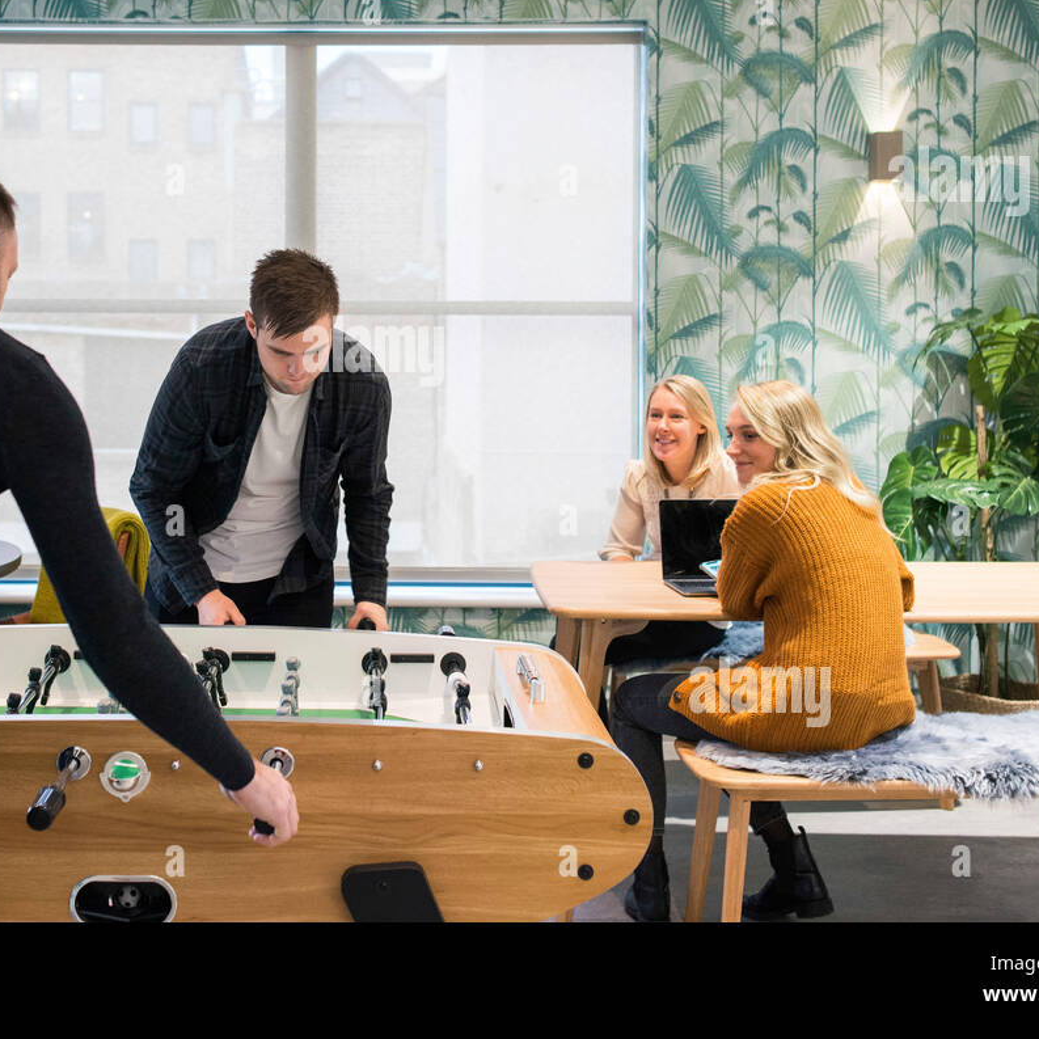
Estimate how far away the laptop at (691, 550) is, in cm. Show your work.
Edge pixels: (697, 499), (697, 596)
Physical size ~ 25.3 cm
Size in pixels = 596 - 499 = 97 px
Focal length ~ 1360 px
Distance from the camera = focal length * physical size / size in pixels = 1360 * 25.3 / 97 = 354.7 cm
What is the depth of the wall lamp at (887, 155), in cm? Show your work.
Edge pixels: (885, 131), (885, 182)
Physical size ~ 18.2 cm
Size in pixels = 182 - 131 = 51 px
Distance from the camera = focal length * physical size / size in pixels = 1360 * 18.2 / 51 = 485.3 cm
